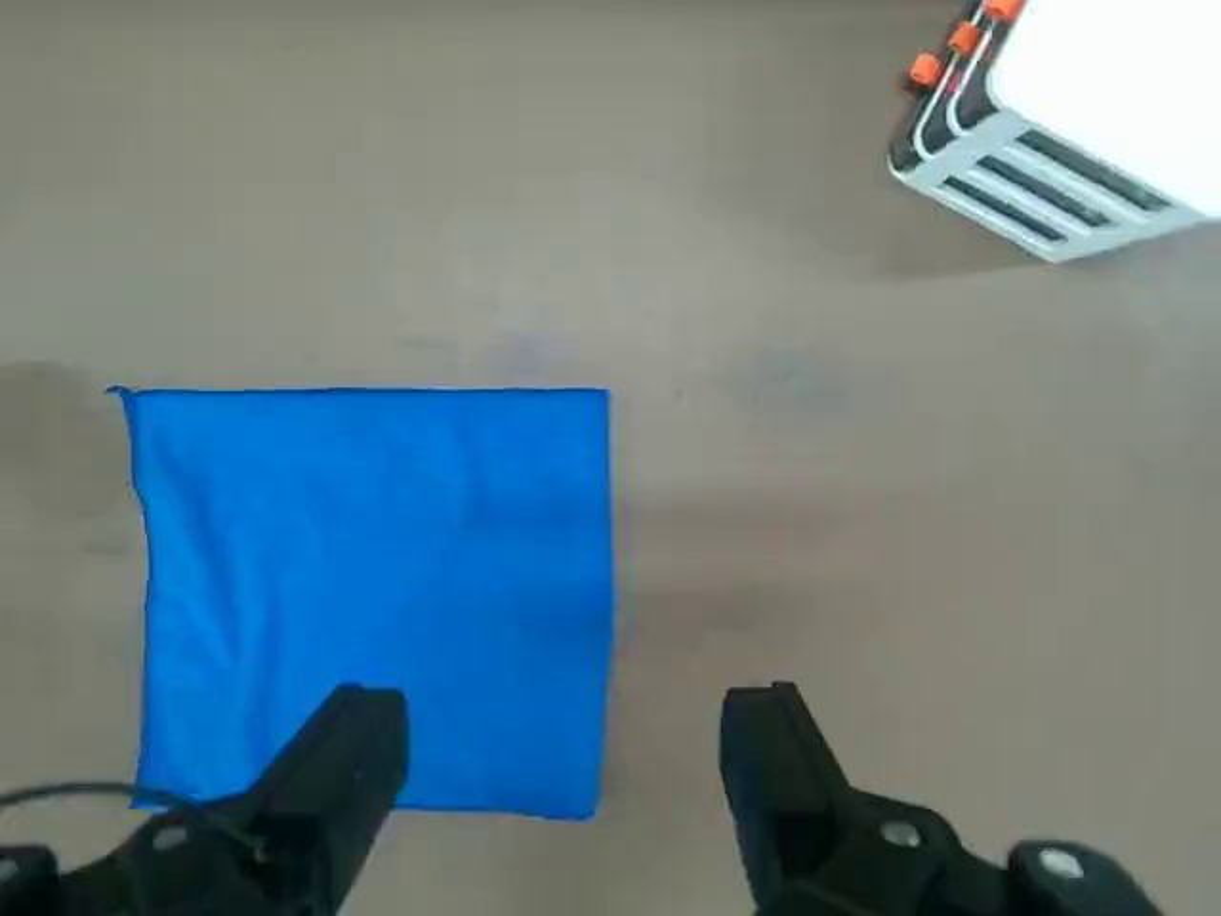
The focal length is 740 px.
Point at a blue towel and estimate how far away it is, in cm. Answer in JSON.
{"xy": [409, 542], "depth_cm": 58.5}
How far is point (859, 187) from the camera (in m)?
0.570
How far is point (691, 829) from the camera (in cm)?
62.1
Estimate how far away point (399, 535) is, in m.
0.584
